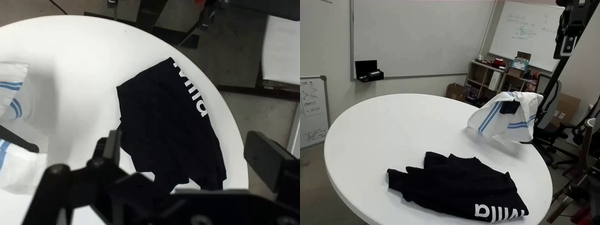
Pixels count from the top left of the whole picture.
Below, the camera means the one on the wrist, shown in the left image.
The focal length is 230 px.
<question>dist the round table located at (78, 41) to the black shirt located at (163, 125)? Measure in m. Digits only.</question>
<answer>0.295</answer>
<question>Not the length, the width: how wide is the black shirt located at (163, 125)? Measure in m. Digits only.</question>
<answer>0.233</answer>
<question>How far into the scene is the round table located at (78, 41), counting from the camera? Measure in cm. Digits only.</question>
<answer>56.1</answer>
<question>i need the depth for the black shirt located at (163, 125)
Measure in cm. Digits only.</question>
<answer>58.1</answer>
